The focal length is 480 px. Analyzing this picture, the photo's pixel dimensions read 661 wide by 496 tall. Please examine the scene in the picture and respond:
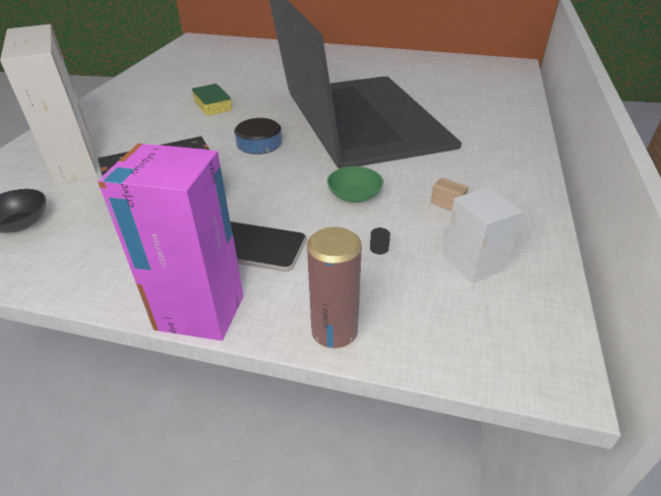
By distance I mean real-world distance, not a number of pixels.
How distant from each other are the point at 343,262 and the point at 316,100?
1.491 ft

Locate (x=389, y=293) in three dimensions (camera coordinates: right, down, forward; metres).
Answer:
(0.072, 0.057, 0.591)

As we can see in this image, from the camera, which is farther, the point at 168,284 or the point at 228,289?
the point at 228,289

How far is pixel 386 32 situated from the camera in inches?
50.47

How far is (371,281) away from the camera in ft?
1.993

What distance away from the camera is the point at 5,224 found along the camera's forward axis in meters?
0.655

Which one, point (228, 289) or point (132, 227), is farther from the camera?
point (228, 289)

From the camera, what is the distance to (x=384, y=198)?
0.751 m

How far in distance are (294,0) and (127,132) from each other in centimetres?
64.1

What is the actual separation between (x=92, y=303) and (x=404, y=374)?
0.380 m

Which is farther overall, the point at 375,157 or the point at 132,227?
the point at 375,157

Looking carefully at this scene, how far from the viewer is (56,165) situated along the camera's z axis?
2.525ft

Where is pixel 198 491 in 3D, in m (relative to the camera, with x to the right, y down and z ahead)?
(-0.324, 0.598, 1.176)

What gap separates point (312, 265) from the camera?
0.457m

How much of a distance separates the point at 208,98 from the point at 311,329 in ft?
2.076

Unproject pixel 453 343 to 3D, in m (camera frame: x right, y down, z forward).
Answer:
(0.137, 0.107, 0.531)

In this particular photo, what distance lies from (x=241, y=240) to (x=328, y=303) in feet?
0.748

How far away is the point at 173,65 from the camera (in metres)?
1.211

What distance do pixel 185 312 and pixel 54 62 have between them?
0.443 m

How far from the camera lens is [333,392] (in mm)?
1385

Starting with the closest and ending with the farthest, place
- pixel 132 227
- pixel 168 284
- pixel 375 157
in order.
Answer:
pixel 132 227 → pixel 168 284 → pixel 375 157

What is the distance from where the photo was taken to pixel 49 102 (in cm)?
71.3

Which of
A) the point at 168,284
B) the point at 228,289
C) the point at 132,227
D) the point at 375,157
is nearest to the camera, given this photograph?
the point at 132,227
